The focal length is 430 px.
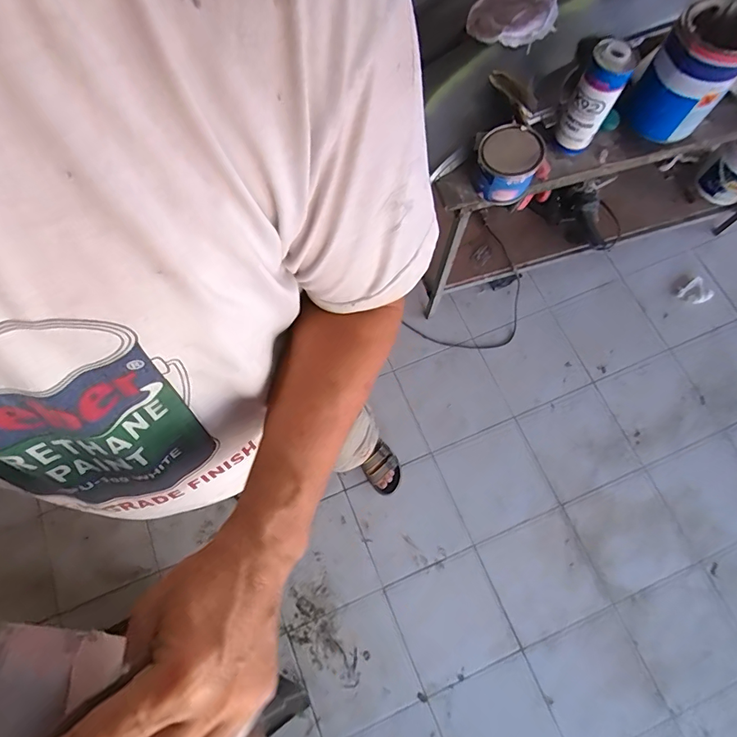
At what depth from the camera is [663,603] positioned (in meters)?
1.25

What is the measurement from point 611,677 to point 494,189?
4.312 ft

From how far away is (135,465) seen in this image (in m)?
0.29

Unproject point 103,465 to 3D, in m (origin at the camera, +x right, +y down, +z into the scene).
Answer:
(-0.179, 0.066, 0.290)

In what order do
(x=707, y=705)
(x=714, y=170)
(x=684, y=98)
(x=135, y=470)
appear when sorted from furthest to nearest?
(x=714, y=170) → (x=707, y=705) → (x=684, y=98) → (x=135, y=470)

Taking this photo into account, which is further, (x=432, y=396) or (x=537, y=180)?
(x=432, y=396)

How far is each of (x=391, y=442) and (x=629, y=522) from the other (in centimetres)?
76.6

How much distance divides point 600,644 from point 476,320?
1020mm

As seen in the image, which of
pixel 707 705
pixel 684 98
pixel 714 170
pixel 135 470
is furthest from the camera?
pixel 714 170

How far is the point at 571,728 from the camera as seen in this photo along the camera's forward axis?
3.761ft

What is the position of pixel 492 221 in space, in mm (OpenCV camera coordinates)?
(409, -485, 1424)

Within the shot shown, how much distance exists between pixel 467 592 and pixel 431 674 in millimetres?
235

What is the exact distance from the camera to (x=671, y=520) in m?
1.31

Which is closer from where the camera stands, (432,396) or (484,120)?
(484,120)

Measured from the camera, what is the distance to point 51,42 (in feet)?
0.42

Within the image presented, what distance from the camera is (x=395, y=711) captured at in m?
1.17

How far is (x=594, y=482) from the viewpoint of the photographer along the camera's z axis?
1.34m

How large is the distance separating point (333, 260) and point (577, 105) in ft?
2.90

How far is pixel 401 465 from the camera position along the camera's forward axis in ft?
4.34

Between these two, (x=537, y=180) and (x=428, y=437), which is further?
(x=428, y=437)

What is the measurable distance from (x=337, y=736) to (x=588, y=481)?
1011mm

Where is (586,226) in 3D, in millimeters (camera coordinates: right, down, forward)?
(702, -456, 1387)

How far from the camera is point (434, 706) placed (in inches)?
46.22
